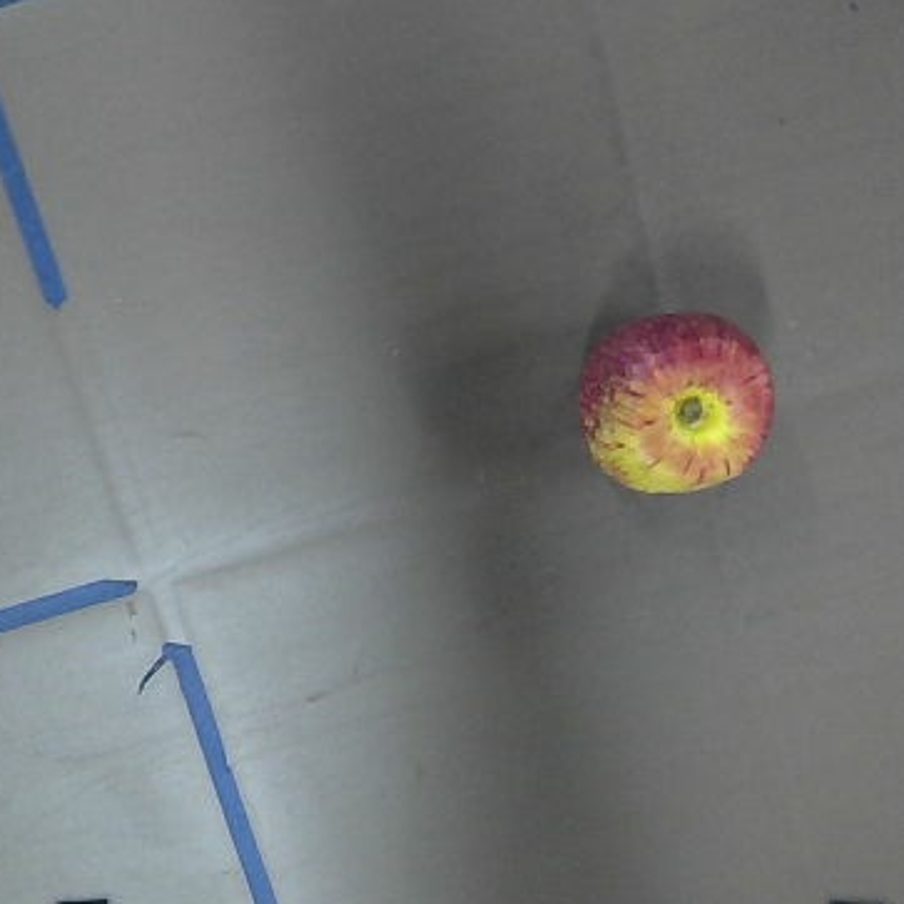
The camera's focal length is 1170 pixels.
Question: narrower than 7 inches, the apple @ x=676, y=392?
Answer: yes

